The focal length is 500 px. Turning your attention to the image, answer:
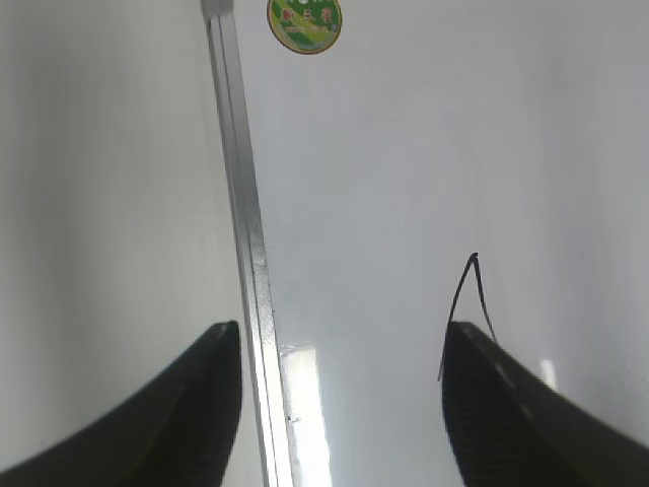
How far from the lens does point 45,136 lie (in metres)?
0.33

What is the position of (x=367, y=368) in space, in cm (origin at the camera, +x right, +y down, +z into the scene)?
(3.2, 10.5, 37.0)

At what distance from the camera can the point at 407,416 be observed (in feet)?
1.23

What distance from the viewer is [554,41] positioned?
0.42m

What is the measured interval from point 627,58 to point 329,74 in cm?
27.5

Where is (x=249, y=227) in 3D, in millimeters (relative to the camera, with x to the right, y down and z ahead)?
(-53, 1, 353)

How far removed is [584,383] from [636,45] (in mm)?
298

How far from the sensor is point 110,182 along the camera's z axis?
1.097 ft

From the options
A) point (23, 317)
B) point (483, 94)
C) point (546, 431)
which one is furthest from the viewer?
point (483, 94)

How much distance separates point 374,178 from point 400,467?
0.708ft

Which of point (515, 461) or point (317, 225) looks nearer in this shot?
point (515, 461)

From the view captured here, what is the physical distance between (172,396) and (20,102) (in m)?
0.31

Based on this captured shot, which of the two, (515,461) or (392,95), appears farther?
(392,95)

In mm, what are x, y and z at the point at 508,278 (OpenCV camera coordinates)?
(148, 41, 403)

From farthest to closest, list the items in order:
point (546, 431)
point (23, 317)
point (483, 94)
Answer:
point (483, 94)
point (23, 317)
point (546, 431)

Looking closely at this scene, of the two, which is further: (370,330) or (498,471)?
(370,330)

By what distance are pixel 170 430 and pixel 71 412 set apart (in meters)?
0.30

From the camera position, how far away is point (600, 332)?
0.42 m

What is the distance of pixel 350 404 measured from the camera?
36.6 centimetres

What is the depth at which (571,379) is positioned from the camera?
412 millimetres

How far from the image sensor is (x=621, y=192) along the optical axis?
434 millimetres

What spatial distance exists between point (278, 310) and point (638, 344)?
0.31 meters

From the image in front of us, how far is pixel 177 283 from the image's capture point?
34.2 cm
